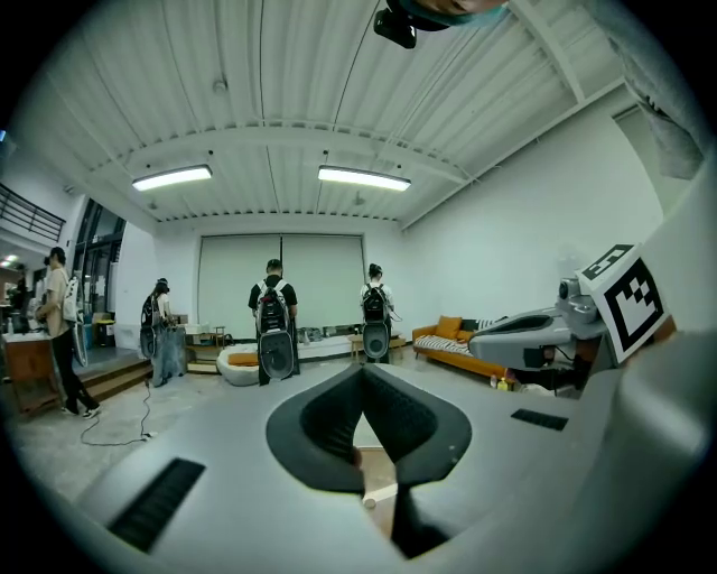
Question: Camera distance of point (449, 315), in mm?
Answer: About 2925mm from the camera.

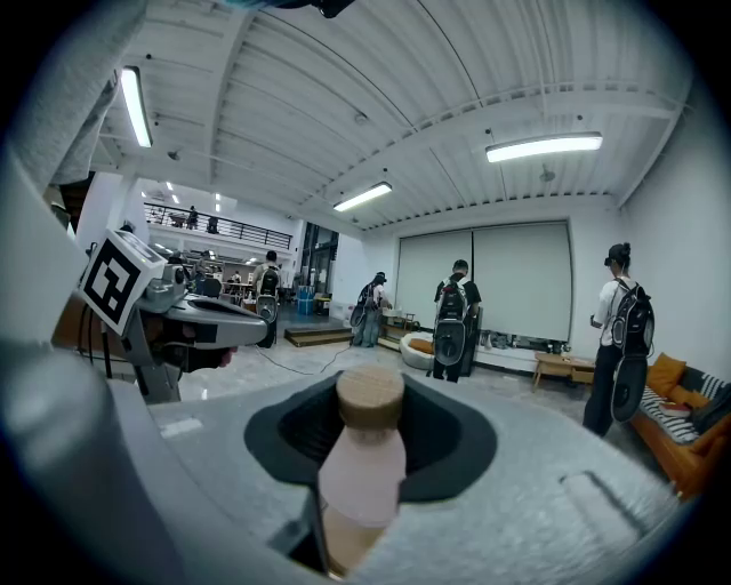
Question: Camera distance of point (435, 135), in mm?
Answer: About 1391mm from the camera.

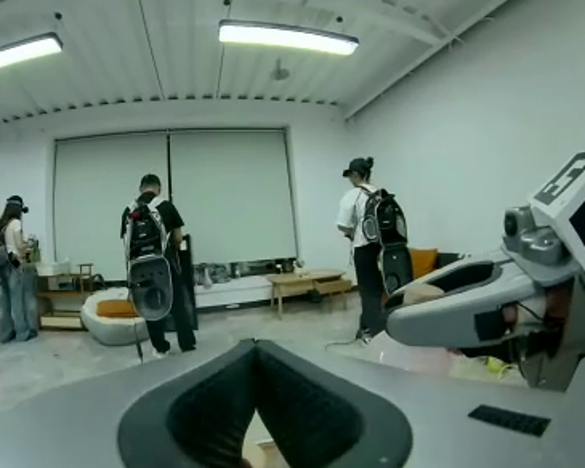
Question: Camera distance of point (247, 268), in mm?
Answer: About 3545mm from the camera.

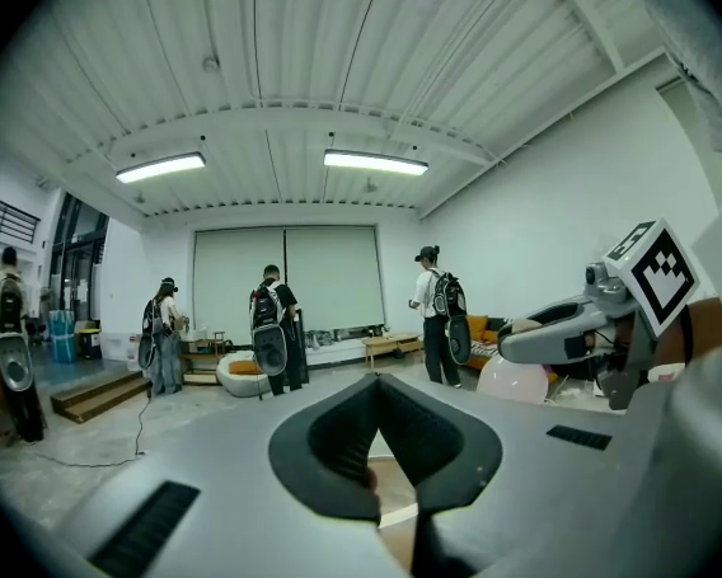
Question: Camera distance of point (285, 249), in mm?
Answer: About 3520mm from the camera.

